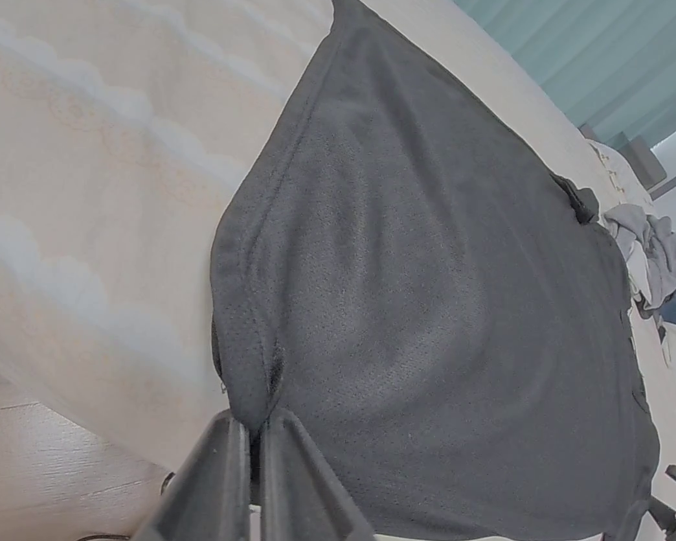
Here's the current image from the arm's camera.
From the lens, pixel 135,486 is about 37.5 cm away.
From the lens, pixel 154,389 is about 9.9 cm away.
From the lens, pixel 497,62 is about 73.3 cm away.
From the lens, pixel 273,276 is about 12.5 cm away.
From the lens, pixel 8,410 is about 29.9 cm away.
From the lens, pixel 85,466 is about 34.2 cm away.
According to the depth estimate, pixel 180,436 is 10.4 cm from the camera.
